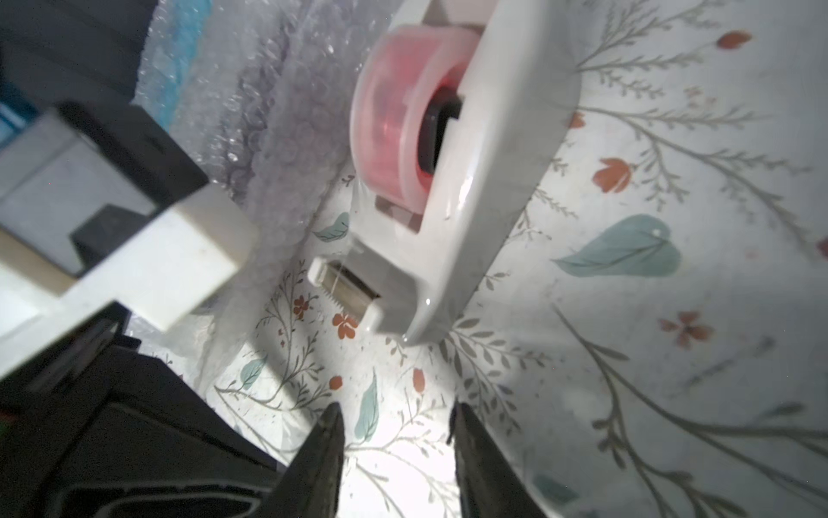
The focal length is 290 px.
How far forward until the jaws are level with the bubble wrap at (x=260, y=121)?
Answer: I'd say 7.1cm.
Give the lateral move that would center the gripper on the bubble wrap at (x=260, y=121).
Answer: Roughly 6.1cm to the left for the bubble wrap at (x=260, y=121).
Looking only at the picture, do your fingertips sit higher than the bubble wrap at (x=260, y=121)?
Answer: No.
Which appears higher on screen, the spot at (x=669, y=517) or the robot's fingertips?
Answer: In the photo, the robot's fingertips appear higher than the spot at (x=669, y=517).
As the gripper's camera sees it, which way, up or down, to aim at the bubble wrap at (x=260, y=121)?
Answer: Go up to aim at the bubble wrap at (x=260, y=121).
